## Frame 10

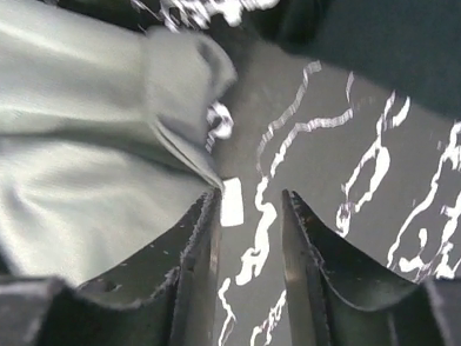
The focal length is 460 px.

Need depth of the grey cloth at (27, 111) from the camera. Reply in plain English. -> Roughly 209 mm from the viewpoint.
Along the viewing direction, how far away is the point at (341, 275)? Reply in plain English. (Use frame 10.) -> Its depth is about 80 mm.
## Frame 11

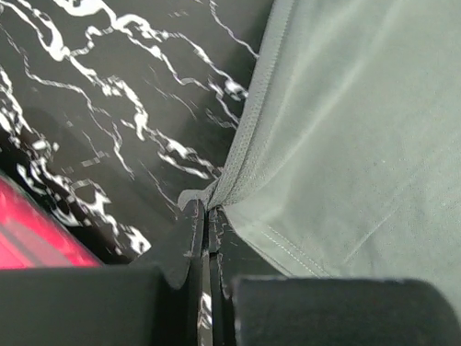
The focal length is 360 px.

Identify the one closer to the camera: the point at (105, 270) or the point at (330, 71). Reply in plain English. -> The point at (105, 270), it seems.
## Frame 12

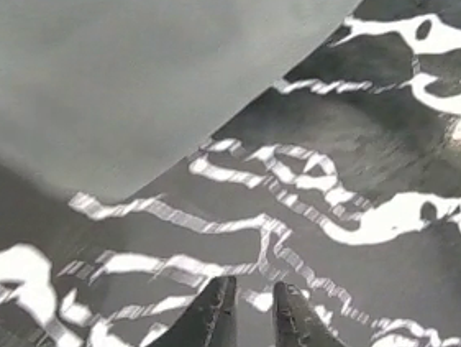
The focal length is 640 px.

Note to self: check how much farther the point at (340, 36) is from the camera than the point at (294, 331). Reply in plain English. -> By about 77 mm.
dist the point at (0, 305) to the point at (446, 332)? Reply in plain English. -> approx 170 mm
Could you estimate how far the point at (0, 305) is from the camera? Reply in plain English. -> Close to 243 mm.
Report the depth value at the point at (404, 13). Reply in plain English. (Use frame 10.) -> Close to 186 mm.
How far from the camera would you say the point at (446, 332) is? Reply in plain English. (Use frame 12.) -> Estimated at 237 mm.
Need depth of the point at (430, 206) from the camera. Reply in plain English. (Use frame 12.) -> Approximately 213 mm.
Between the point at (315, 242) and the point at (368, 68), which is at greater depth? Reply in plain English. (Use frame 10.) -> I'd go with the point at (368, 68).
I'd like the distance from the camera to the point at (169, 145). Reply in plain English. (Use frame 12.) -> It's about 209 mm away.
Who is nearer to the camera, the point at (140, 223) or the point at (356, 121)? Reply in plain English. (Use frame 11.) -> The point at (356, 121), it seems.
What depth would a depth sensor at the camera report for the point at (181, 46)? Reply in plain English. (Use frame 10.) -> Roughly 192 mm.
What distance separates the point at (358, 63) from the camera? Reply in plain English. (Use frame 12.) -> Its depth is about 193 mm.
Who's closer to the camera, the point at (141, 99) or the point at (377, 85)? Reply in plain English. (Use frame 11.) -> The point at (377, 85) is nearer the lens.
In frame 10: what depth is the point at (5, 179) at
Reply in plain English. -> Estimated at 211 mm.
